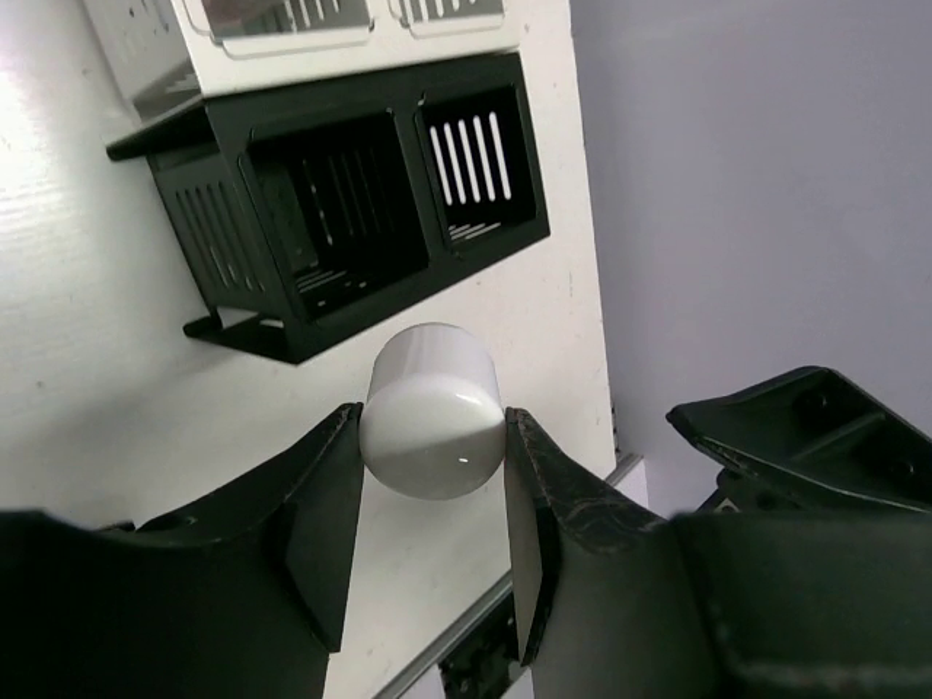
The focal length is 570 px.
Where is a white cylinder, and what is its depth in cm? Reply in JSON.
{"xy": [431, 425], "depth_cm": 13.3}
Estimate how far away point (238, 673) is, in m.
0.066
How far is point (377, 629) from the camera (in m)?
0.468
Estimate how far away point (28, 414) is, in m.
0.284
